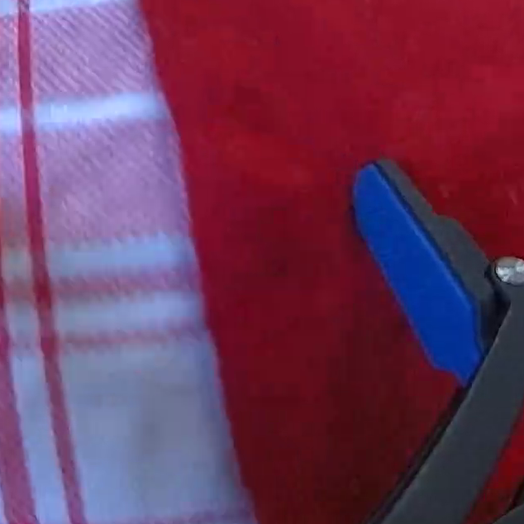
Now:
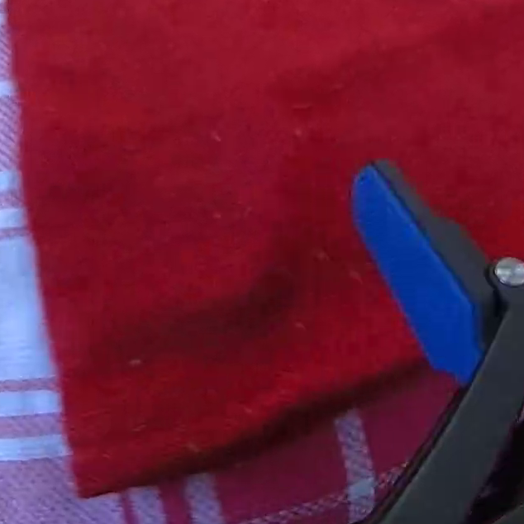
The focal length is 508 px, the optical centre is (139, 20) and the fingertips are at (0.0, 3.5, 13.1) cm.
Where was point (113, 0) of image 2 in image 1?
out of view
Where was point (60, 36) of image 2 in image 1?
[219, 26]
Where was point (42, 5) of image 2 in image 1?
out of view
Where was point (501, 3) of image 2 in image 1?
out of view
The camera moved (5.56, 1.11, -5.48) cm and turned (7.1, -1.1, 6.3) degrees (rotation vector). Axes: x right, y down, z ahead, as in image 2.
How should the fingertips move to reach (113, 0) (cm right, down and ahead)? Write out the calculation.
In image 1: out of view, so can't triangulate
Depth ≈ 19.9 cm
Right of the camera = (x - centre x) * depth / focal length = (113 - 139) * 19.9 / 508 = -1.0 cm
Down from the camera = (y - centre y) * depth / focal length = (0 - 20) * 19.9 / 508 = -0.8 cm
From the fingertips = (right, down, depth) - fingertips = (-1.0, -0.8, 19.9) - (0.0, 3.5, 13.1) = (-1.0, -4.3, 6.8) cm
Between the fingers? no
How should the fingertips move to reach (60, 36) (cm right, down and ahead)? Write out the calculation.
In image 1: (219, 26)
Lens distortion: small
Corrected for the turn = (219, 26) rotated by (-7.1, 1.1, -6.3) degrees = (233, 80)
Shift in x = 233 - 60 = 173 px
Pixels from centre = 233 - 139 = 94 px
Depth = (focal length * move right - pixels from centre * move ahead) / shift = (508 * 5.56 - 94 * (-5.48)) / 173 = (2824.48 - (-515.12)) / 173 = 3339.6 / 173 = 19.3 cm
Right of the camera = (x - centre x) * depth / focal length = (60 - 139) * 19.3 / 508 = -3.0 cm
Down from the camera = (y - centre y) * depth / focal length = (36 - 20) * 19.3 / 508 = 0.6 cm
From the fingertips = (right, down, depth) - fingertips = (-3.0, 0.6, 19.3) - (0.0, 3.5, 13.1) = (-3.0, -2.9, 6.2) cm
Between the fingers? no
